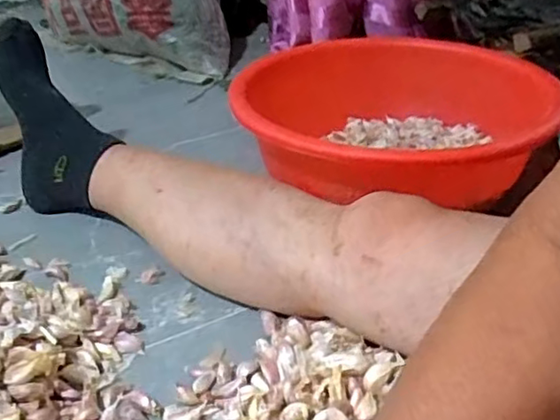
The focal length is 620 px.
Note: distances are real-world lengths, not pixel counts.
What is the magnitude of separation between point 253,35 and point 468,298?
1.021 m

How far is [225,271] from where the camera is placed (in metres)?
0.572

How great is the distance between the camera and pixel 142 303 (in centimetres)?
59.5

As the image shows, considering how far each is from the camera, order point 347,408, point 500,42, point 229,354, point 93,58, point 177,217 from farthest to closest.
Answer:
point 93,58, point 500,42, point 177,217, point 229,354, point 347,408

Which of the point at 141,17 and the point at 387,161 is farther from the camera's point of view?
the point at 141,17

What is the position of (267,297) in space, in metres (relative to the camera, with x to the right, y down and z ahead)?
(-0.011, 0.080, 0.565)

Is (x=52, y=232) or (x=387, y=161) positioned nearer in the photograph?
(x=387, y=161)

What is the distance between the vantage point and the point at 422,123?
0.874 metres

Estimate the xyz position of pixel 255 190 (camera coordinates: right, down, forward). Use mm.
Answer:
(-24, -19, 596)

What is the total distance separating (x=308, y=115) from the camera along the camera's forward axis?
845 mm

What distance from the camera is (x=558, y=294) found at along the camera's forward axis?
31.1 centimetres

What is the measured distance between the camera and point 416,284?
18.92 inches

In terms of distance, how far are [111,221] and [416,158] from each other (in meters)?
0.356

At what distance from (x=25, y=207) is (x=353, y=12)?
601 mm

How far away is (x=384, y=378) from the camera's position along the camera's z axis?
464mm

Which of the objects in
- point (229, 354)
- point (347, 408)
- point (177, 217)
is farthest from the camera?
point (177, 217)

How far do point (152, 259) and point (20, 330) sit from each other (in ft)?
0.640

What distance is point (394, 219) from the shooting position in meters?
0.498

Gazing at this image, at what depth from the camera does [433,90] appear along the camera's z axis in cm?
86.0

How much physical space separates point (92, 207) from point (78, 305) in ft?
0.644

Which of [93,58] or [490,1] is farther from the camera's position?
[93,58]

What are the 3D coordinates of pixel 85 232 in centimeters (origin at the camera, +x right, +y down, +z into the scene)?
(-22.5, 2.6, 70.5)

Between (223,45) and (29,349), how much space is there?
2.517 feet
